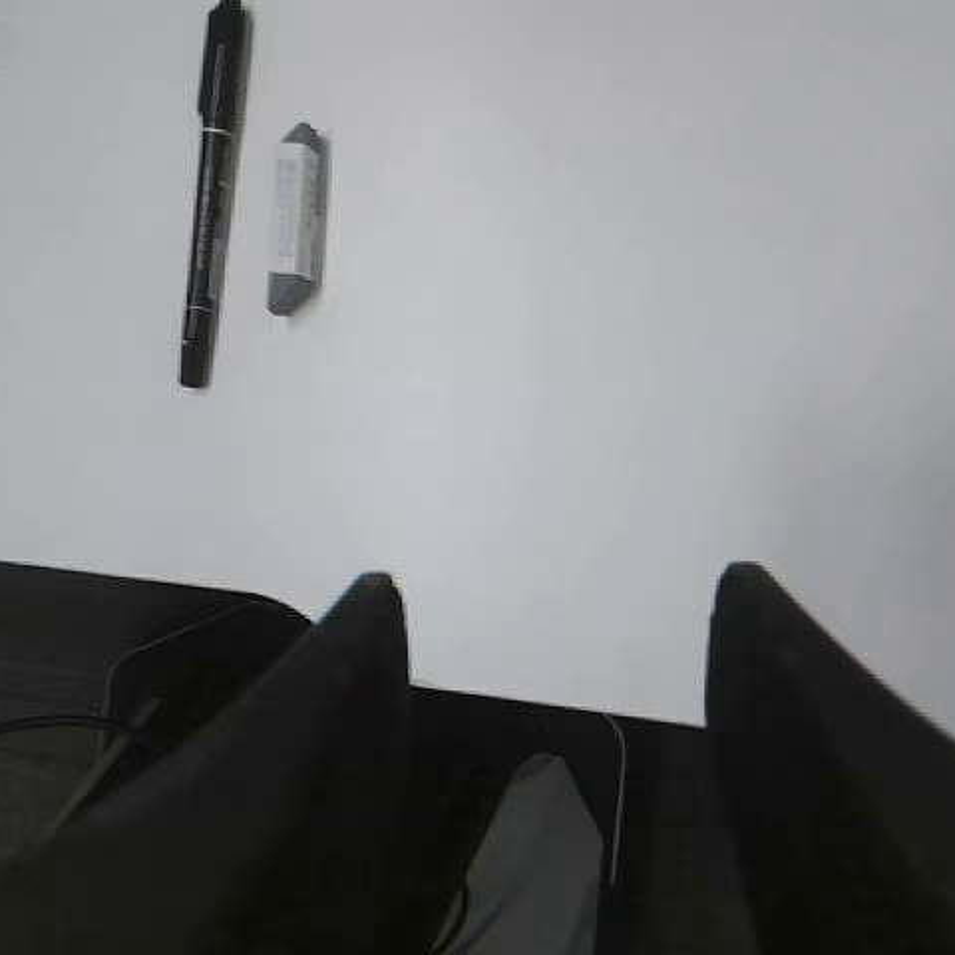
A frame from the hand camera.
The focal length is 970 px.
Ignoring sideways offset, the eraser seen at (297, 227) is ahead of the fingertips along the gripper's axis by 23.3 cm.
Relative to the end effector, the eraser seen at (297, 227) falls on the left.
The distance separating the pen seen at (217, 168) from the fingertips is 27.8 cm.
